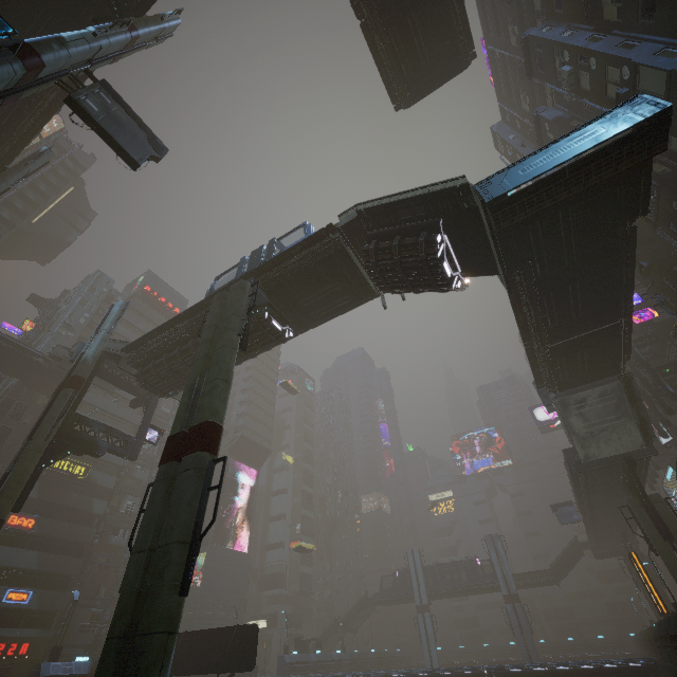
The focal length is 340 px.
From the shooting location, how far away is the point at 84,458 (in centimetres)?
4172

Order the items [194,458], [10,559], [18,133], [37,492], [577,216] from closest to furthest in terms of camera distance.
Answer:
[194,458] < [577,216] < [18,133] < [10,559] < [37,492]

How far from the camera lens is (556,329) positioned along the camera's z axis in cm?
1927

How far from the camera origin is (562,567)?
166 feet

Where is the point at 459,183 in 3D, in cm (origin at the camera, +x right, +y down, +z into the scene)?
(530, -678, 1480)

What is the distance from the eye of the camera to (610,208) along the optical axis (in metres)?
14.1

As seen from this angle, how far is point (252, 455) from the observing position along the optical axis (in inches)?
2638

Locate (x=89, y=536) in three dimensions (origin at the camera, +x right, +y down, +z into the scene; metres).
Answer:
(-28.54, 22.72, 38.78)

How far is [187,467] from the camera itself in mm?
10594

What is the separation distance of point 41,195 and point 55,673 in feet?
199

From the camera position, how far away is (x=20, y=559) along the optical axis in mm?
33281

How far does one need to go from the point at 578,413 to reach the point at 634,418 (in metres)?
3.54

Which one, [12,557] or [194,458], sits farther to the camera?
[12,557]

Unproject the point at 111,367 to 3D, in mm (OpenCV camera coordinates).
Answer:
(-19491, 2499, 29078)

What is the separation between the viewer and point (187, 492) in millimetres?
9906

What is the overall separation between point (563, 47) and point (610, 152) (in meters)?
16.4

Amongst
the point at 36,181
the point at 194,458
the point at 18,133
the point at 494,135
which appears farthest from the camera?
the point at 36,181

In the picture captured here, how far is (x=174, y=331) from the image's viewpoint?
74.2 feet

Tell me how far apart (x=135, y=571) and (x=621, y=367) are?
91.2 feet

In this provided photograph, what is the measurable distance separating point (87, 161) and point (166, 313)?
31.9 m

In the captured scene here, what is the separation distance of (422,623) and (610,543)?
3065 cm

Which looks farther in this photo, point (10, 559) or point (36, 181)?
point (36, 181)

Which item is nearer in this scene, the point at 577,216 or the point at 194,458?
the point at 194,458
